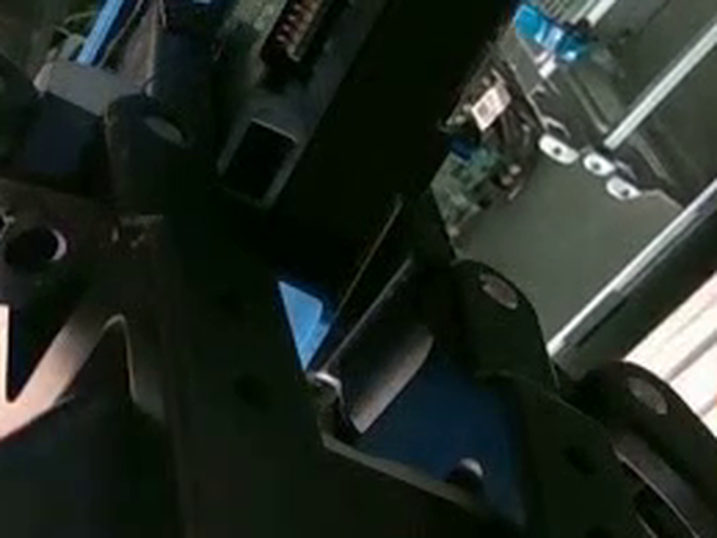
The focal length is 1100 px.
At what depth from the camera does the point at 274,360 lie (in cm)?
8.8

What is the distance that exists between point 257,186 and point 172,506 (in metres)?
0.060

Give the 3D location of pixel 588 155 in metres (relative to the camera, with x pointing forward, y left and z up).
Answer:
(0.436, -0.087, 0.044)

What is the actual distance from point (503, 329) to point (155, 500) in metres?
0.056

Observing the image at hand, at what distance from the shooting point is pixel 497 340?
11.9 cm

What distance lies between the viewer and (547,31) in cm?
36.4

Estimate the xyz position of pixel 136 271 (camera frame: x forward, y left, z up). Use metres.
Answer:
(0.092, 0.019, 0.000)

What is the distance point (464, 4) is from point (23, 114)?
0.163 feet

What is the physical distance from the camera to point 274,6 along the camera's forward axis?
132 millimetres

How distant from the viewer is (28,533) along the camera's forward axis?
0.230 feet

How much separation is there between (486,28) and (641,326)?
0.363 metres

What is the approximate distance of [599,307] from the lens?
46.7cm

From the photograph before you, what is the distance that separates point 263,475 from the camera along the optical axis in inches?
3.03

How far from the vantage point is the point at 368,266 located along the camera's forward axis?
5.16 inches

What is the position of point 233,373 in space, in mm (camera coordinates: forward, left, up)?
(84, 10, -8)

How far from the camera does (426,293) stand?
12.9 centimetres

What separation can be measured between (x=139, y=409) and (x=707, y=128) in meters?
0.451

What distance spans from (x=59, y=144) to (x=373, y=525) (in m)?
0.054
